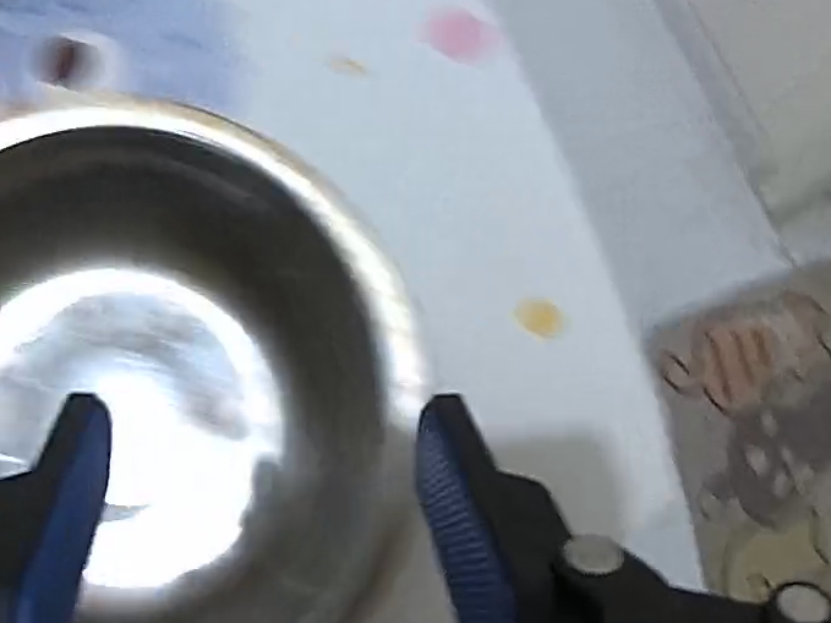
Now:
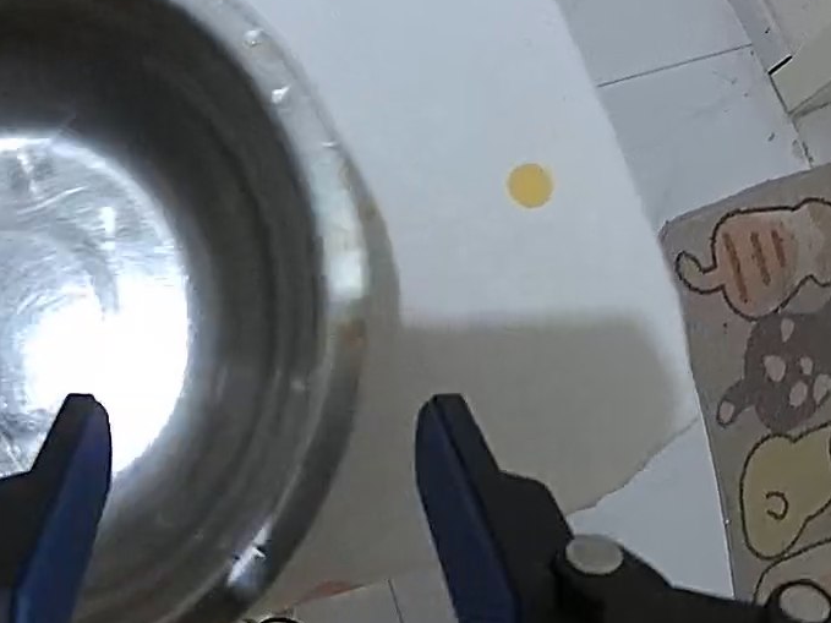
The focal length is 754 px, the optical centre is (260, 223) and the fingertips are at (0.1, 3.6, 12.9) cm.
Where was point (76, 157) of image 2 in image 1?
[165, 297]
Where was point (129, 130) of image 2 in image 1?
[210, 272]
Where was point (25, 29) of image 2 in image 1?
[124, 186]
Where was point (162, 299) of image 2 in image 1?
[236, 417]
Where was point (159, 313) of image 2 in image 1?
[233, 430]
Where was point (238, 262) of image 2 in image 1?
[301, 381]
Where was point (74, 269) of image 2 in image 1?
[160, 393]
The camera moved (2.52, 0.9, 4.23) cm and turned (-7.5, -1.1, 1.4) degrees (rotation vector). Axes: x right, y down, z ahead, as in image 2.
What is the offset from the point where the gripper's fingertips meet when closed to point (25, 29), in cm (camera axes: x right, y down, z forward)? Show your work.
Match in image 1: (124, 186)
Lens distortion: too large to triangulate
Depth by eye ~ 17.9 cm
Right of the camera ~ -5.9 cm
Down from the camera ~ -4.9 cm
Offset = (right, down, depth) - fingertips = (-5.9, -4.9, 17.9) - (0.1, 3.6, 12.9) = (-6.0, -8.5, 5.0) cm
Would closing now pinch that exact spot? no
